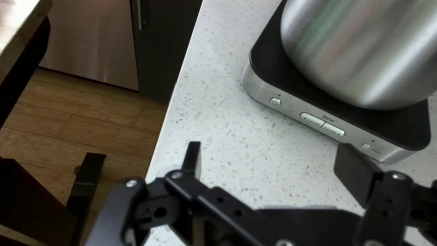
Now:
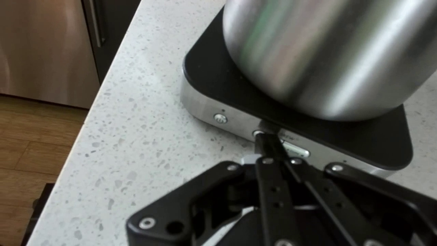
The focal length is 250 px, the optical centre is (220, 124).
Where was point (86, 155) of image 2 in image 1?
[176, 122]
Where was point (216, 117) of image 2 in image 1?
[272, 100]
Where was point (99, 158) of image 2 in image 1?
[185, 125]
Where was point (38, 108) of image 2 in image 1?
[78, 84]
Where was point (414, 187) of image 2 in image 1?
[429, 169]
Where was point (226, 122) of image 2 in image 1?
[280, 104]
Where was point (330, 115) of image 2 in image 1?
[365, 104]
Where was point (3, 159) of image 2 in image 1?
[48, 128]
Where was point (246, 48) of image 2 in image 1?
[300, 44]
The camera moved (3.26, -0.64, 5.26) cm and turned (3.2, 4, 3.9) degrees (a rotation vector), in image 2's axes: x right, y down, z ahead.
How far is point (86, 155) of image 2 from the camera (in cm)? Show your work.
Same point in image 1: (176, 122)
Lens distortion: small
Corrected for the turn = (176, 122) rotated by (-3.2, -4, -3.9) degrees = (158, 140)
Shift in x = 158 - 86 = 72 px
Pixels from centre = 158 - 220 = -62 px
Depth = (focal length * move right - pixels from centre * move ahead) / shift = (250 * 3.26 - (-62) * 5.26) / 72 = (815 - (-326.12)) / 72 = 1141.12 / 72 = 15.8 cm
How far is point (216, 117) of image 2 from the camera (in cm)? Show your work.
Same point in image 1: (272, 100)
Lens distortion: small
Corrected for the turn = (272, 100) rotated by (-3.2, -4, -3.9) degrees = (253, 111)
Shift in x = 253 - 216 = 37 px
Pixels from centre = 253 - 220 = 33 px
Depth = (focal length * move right - pixels from centre * move ahead) / shift = (250 * 3.26 - 33 * 5.26) / 37 = (815 - 173.58) / 37 = 641.42 / 37 = 17.3 cm
